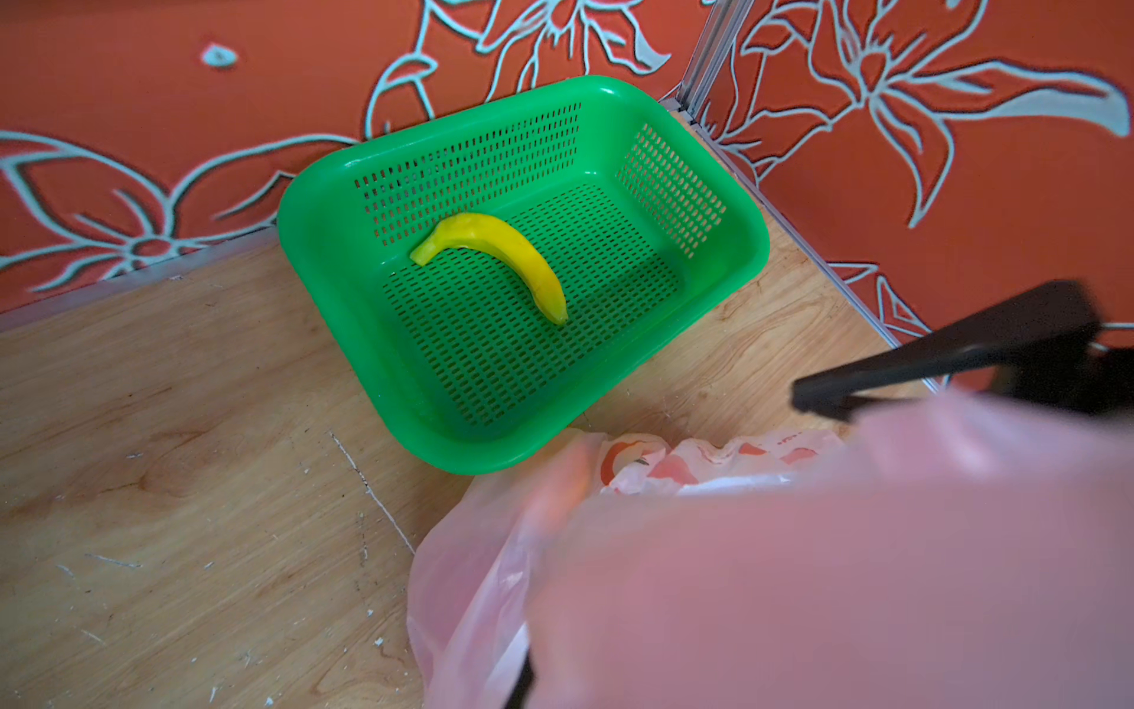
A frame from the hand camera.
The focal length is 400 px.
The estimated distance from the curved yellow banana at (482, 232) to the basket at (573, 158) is 15.9 centimetres.
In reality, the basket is 26.4 centimetres wide.
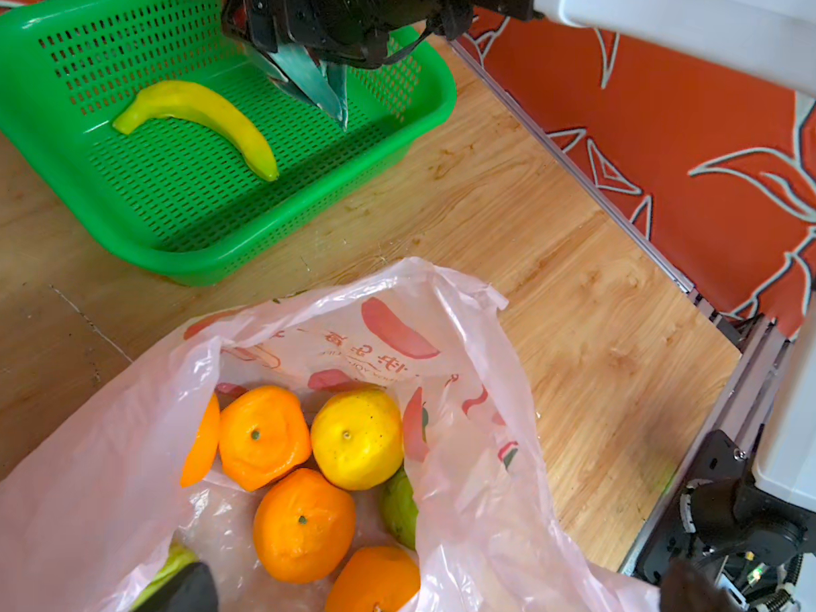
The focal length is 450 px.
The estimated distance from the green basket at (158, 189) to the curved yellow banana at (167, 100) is 8.6 centimetres.
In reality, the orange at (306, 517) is 7.2 centimetres wide.
